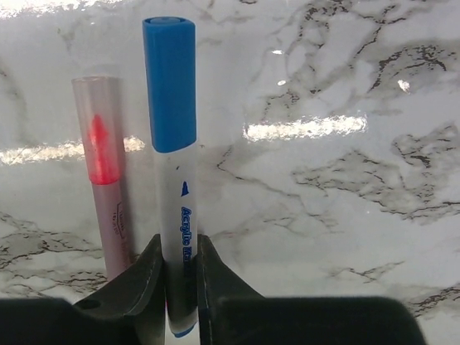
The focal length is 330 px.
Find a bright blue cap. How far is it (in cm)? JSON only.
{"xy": [167, 35], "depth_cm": 6.9}
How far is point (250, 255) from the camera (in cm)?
15.6
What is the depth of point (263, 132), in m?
0.129
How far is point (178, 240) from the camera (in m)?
0.102
